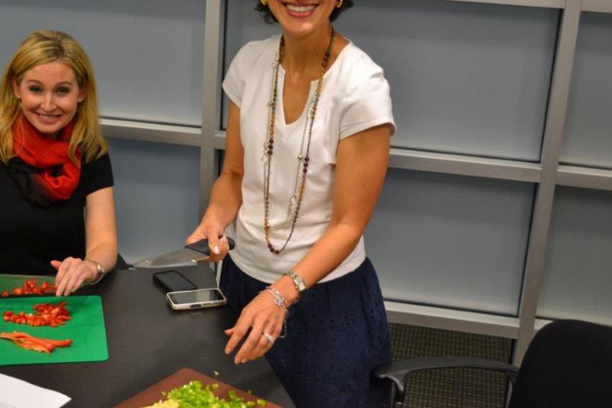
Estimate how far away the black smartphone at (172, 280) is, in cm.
202.7
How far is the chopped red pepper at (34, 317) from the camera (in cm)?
180.3
